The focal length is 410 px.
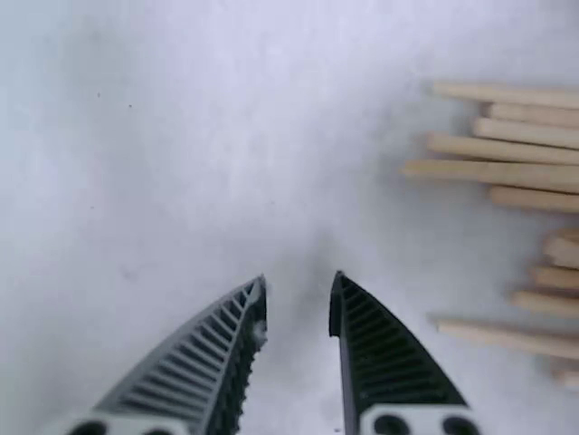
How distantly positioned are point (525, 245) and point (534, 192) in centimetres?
1.9

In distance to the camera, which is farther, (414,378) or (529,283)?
(529,283)

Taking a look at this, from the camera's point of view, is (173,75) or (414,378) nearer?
(414,378)

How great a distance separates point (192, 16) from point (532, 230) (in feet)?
0.490

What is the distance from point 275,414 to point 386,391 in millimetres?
92

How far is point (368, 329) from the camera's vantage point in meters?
0.101

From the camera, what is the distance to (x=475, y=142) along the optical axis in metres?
0.137

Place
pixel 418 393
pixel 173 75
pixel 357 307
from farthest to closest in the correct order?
pixel 173 75, pixel 357 307, pixel 418 393

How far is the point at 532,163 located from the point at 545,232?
24 mm

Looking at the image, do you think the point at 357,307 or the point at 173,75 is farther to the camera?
the point at 173,75

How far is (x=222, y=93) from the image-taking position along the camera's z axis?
0.537 ft

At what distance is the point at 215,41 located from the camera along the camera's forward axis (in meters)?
0.162

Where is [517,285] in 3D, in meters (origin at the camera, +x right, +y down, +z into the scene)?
(0.078, 0.022, 0.141)

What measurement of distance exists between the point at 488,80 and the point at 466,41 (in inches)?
0.62

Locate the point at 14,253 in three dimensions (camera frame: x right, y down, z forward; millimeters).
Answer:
(-126, 15, 187)

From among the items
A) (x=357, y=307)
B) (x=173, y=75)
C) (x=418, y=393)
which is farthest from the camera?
(x=173, y=75)

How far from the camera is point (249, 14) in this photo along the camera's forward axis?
0.158m

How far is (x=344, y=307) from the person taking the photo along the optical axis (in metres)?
0.118

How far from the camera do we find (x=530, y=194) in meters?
0.134

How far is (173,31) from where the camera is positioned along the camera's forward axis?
0.544 ft

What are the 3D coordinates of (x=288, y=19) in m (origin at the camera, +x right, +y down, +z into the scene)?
(-0.001, -0.075, 0.155)

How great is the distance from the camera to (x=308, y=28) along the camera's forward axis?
15.4cm
